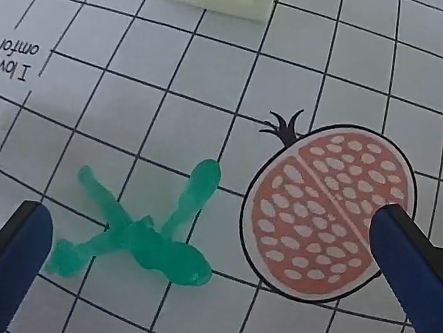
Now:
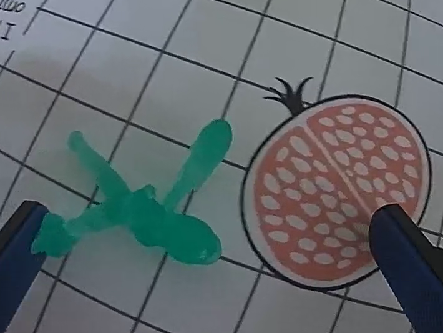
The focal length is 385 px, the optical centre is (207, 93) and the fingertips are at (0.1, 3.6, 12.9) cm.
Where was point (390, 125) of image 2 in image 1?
[377, 151]
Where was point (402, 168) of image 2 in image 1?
[388, 190]
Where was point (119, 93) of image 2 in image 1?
[128, 130]
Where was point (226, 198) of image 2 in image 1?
[227, 222]
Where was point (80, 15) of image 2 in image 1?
[91, 57]
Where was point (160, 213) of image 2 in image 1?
[157, 241]
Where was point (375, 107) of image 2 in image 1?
[363, 135]
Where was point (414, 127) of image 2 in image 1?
[400, 152]
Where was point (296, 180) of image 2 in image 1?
[289, 205]
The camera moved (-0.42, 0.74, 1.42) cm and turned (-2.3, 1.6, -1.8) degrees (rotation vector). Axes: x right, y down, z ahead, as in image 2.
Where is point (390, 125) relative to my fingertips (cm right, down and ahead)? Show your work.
Same point in image 1: (377, 151)
Lens distortion: noticeable, but triangulation still works here
With the camera's turn undone = (377, 151) rotated by (2.3, -1.6, 1.8) degrees = (362, 140)
Disparity in x = 362 − 390 = -28 px
Pixels from centre = 362 − 207 = 155 px
Depth = (focal length × move right − pixels from centre × move ahead) ÷ disparity = (385 × (-0.42) − 155 × 1.42) ÷ (-28) = (-161.7 − 220.1) ÷ (-28) = -381.8 ÷ (-28) = 13.6 cm
Right of the camera ≈ 7.0 cm
Down from the camera ≈ 1.2 cm
Offset = (right, down, depth) − fingertips = (7.0, 1.2, 13.6) − (0.1, 3.6, 12.9) = (6.9, -2.4, 0.7) cm
If I closed now, would that point be between the fingertips? no
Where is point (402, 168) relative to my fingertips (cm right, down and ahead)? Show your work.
Same point in image 1: (388, 190)
Lens distortion: noticeable, but triangulation still works here
With the camera's turn undone = (388, 190) rotated by (2.3, -1.6, 1.8) degrees = (371, 178)
Disparity in x = 371 − 402 = -31 px
Pixels from centre = 371 − 207 = 164 px
Depth = (focal length × move right − pixels from centre × move ahead) ÷ disparity = (385 × (-0.42) − 164 × 1.42) ÷ (-31) = (-161.7 − 232.88) ÷ (-31) = -394.58 ÷ (-31) = 12.7 cm
Right of the camera ≈ 7.2 cm
Down from the camera ≈ 2.8 cm
Offset = (right, down, depth) − fingertips = (7.2, 2.8, 12.7) − (0.1, 3.6, 12.9) = (7.1, -0.8, -0.2) cm
If I closed now, would that point be between the fingertips? no
